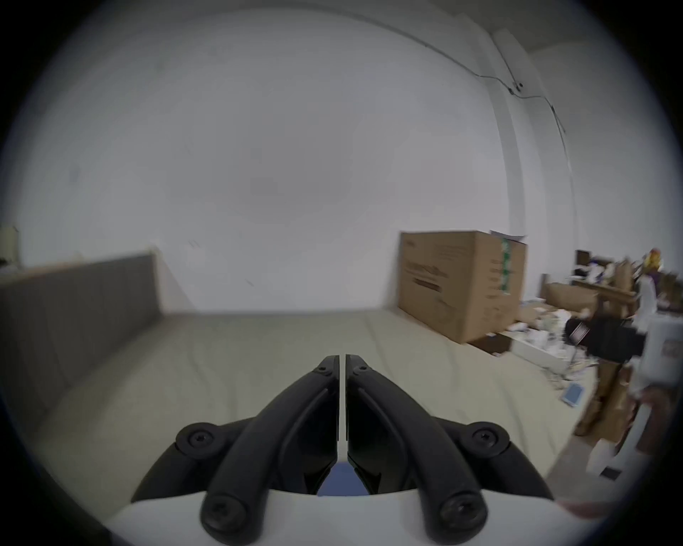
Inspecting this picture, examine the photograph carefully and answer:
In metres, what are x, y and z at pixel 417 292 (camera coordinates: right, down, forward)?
(0.437, 0.105, 1.116)

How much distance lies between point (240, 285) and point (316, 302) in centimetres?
45.0

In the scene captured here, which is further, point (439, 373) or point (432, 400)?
point (439, 373)

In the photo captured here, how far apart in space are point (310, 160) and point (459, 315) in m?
1.134

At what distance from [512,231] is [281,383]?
2288 millimetres

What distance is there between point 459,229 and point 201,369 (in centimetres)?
183.3

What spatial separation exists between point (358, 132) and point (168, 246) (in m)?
1.355

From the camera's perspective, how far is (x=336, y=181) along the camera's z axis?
1116 millimetres

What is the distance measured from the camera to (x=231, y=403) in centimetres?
40.4

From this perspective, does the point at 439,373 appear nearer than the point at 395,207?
Yes

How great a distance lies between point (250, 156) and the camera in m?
0.945

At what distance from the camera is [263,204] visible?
1017 mm

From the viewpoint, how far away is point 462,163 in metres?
1.383

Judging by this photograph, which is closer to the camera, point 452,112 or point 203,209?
point 203,209

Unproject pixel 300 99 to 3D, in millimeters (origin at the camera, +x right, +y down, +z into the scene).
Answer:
(-263, -1111, 953)

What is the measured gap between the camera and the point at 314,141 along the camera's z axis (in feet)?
3.401

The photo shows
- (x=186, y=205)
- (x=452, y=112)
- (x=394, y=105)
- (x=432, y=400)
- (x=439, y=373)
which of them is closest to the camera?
(x=432, y=400)

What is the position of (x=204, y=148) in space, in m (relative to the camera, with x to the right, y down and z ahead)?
(-0.800, -0.732, 0.844)

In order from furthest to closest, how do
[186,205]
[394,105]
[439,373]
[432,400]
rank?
1. [394,105]
2. [186,205]
3. [439,373]
4. [432,400]

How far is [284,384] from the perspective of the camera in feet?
1.701

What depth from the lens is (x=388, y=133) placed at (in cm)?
116.0

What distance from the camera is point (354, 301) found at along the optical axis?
4.125 ft

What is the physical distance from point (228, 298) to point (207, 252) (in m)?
0.282
